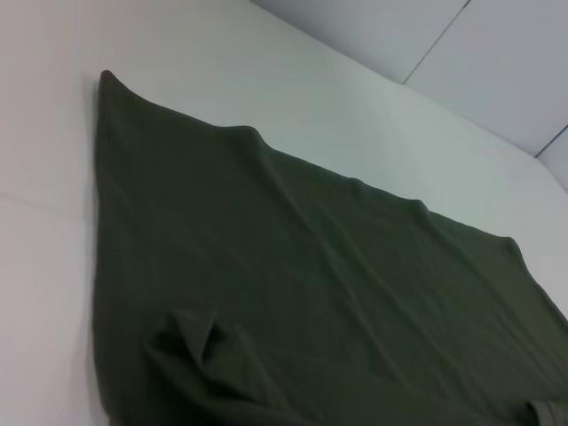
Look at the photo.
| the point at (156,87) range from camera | 18.4 inches |
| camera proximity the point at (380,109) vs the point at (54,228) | the point at (54,228) |
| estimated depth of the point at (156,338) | 10.7 inches |
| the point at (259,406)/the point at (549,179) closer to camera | the point at (259,406) |
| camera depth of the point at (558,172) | 42.6 inches |
